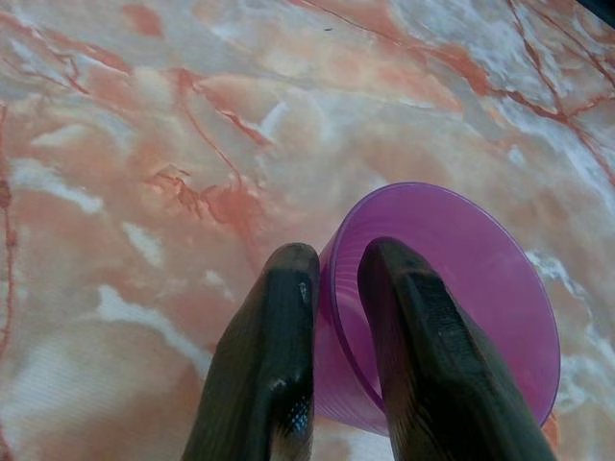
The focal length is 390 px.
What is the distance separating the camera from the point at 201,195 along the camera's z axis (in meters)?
0.19

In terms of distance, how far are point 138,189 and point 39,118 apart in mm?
55

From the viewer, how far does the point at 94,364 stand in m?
0.14

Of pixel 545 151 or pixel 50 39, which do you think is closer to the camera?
pixel 50 39

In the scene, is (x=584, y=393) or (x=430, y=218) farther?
(x=584, y=393)

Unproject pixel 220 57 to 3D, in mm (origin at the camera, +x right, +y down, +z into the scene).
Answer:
(-56, -106, 233)

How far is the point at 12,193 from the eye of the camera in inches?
6.07

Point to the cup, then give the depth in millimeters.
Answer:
[462, 279], 138 millimeters

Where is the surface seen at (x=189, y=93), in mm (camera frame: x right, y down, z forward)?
(-68, -76, 212)

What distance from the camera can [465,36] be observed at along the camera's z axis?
0.37 metres

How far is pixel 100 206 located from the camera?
0.17 m

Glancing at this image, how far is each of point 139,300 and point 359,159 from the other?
14.8 centimetres

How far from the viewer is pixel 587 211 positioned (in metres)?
0.32

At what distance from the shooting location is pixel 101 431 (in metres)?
0.13

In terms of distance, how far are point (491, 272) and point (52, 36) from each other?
0.769ft

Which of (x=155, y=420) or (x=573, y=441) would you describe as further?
(x=573, y=441)

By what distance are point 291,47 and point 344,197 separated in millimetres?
119

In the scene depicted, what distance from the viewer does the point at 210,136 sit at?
0.669 feet
